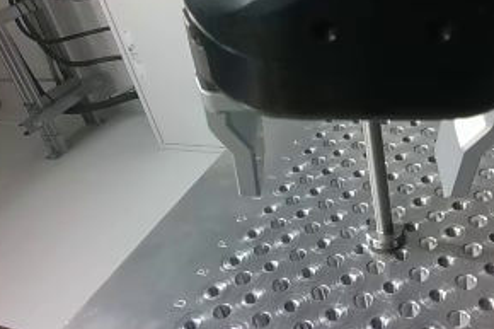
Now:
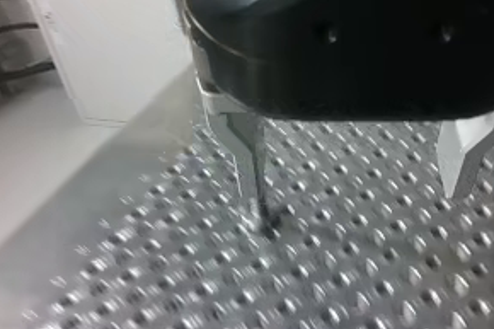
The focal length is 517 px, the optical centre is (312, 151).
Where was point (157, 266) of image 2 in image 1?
[280, 288]
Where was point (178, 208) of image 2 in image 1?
[294, 228]
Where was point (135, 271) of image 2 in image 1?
[259, 294]
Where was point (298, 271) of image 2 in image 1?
[436, 296]
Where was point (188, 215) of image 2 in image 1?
[306, 235]
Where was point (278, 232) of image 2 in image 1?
[406, 252]
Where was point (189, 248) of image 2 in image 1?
[312, 268]
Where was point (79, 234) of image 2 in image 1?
[197, 256]
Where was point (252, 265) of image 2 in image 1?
[385, 288]
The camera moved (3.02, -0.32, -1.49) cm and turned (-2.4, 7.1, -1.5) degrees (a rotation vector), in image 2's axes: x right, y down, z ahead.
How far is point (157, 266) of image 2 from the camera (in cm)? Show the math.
In image 1: (280, 288)
Lens distortion: small
Without the rotation = (280, 288) rotated by (2.4, -7.1, 1.5) degrees = (212, 265)
Disparity in x = 212 - 157 = 55 px
Pixels from centre = 212 - 312 = -100 px
Depth = (focal length * move right - pixels from centre * move ahead) / disparity = (517 * 3.02 - (-100) * (-1.49)) / 55 = (1561.34 - 149) / 55 = 1412.34 / 55 = 25.7 cm
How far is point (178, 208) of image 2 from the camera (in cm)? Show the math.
In image 1: (294, 228)
Lens distortion: small
Without the rotation = (294, 228) rotated by (2.4, -7.1, 1.5) degrees = (228, 205)
Disparity in x = 228 - 178 = 50 px
Pixels from centre = 228 - 312 = -84 px
Depth = (focal length * move right - pixels from centre * move ahead) / disparity = (517 * 3.02 - (-84) * (-1.49)) / 50 = (1561.34 - 125.16) / 50 = 1436.18 / 50 = 28.7 cm
